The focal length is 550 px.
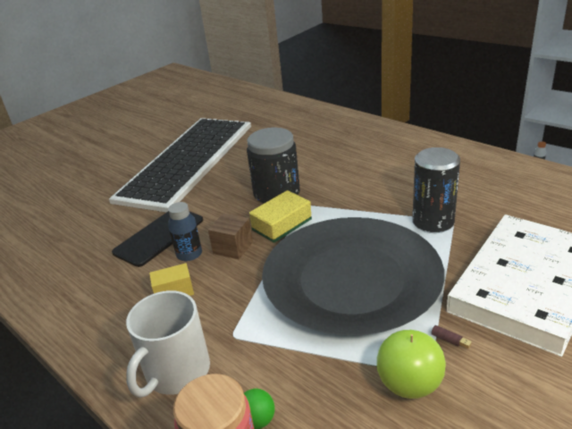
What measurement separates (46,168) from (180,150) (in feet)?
0.98

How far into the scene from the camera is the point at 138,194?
1.03 metres

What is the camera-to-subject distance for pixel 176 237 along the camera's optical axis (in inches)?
33.60

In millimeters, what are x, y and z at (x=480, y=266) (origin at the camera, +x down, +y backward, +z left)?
(71, -756, -265)

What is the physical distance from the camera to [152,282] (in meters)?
0.79

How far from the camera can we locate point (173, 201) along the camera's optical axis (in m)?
1.01

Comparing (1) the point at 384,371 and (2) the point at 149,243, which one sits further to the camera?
(2) the point at 149,243

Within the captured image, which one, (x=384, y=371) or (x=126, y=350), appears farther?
(x=126, y=350)

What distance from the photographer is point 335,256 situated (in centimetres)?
84.4

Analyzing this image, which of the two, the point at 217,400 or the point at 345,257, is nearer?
the point at 217,400

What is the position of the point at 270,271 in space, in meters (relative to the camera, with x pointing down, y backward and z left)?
(0.083, -0.806, 0.023)

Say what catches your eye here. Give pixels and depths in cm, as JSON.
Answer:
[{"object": "book", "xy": [520, 284], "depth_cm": 72.0}, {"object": "sponge", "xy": [281, 215], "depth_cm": 88.9}, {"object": "plate", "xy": [353, 276], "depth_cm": 80.1}, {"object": "plug", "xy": [450, 337], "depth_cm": 68.0}]

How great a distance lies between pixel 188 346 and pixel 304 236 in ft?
0.97

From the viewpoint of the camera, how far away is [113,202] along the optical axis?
40.87 inches

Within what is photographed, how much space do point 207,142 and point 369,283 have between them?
55.4 cm

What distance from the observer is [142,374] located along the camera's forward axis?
2.281 ft

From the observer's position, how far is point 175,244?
2.837ft

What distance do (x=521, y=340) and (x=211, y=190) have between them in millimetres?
602
